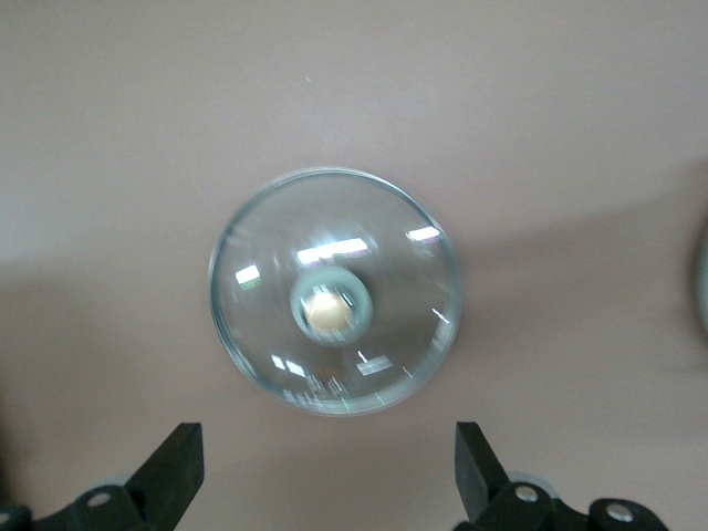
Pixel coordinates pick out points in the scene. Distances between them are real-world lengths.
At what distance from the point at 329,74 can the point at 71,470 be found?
49.5 centimetres

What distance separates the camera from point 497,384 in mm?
438

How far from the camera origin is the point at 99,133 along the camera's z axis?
39.7 cm

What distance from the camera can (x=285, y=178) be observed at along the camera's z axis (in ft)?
1.318

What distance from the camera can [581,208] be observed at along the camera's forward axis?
403mm

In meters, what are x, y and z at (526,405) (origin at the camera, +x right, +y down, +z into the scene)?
(0.174, 0.140, 0.441)

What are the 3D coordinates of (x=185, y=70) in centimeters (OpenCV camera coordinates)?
(-15.6, -18.1, 38.6)

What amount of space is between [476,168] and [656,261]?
19.9cm

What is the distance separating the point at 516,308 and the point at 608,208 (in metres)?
0.127

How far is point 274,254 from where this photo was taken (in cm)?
41.7

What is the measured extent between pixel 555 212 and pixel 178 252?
0.365 m

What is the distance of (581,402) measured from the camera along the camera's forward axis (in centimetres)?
44.0

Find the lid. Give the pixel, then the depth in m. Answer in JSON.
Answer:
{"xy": [334, 290], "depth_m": 0.388}

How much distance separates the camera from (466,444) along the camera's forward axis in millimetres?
134

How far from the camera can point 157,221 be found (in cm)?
41.2

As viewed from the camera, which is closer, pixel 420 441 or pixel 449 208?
pixel 449 208

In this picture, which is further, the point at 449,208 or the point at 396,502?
the point at 396,502
